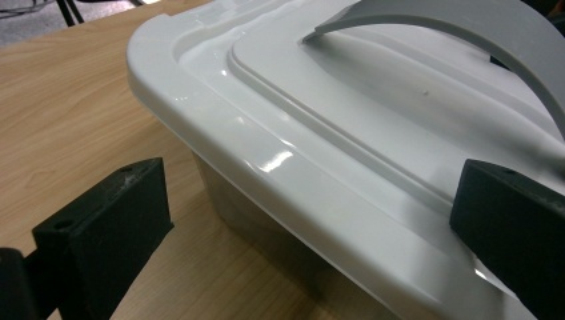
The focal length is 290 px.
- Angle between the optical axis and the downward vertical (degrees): 37
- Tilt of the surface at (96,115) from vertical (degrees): 90
